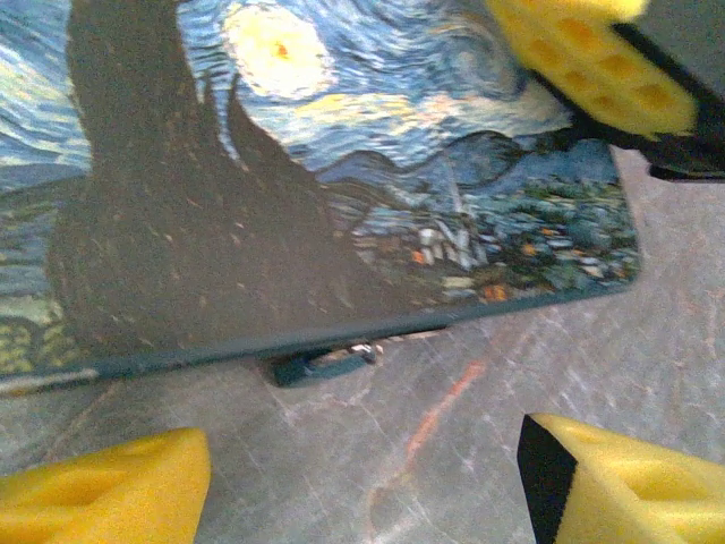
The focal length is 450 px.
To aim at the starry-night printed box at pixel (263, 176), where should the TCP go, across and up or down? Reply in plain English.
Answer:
Correction is 0.8 inches to the left and 2.0 inches up.
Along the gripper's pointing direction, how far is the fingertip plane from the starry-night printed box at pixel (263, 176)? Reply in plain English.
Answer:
0.6 inches from the fingertips.
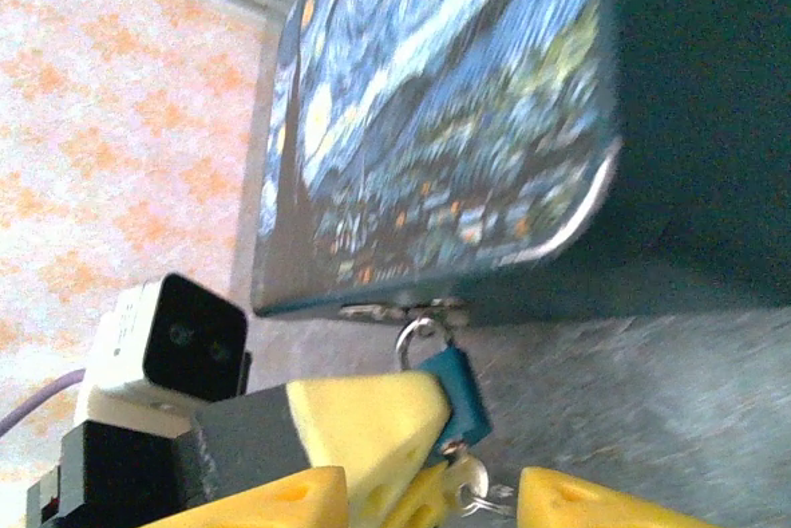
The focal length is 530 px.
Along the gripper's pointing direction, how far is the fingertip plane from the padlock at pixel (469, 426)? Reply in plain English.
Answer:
1.4 inches from the fingertips.
